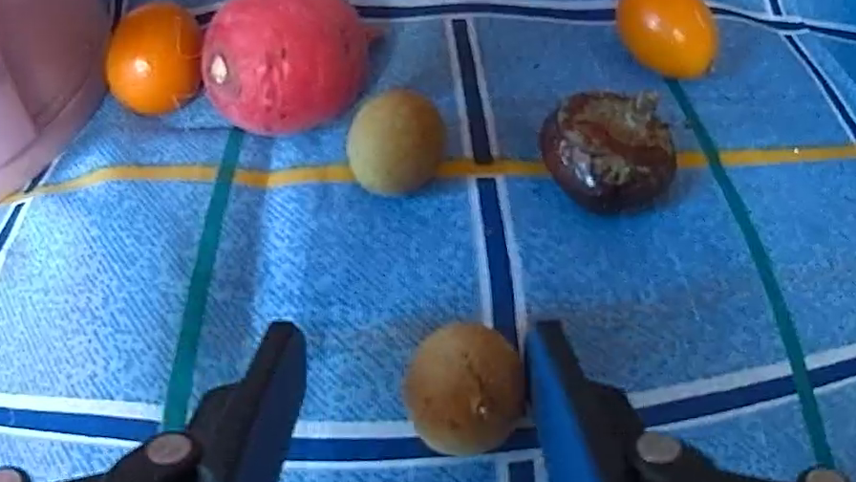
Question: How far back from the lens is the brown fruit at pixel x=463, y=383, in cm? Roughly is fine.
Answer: 11 cm

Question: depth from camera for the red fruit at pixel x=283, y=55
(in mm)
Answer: 155 mm

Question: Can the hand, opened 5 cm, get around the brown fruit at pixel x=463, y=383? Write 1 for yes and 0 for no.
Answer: 1

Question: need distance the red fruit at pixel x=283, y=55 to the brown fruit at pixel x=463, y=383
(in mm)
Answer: 99 mm

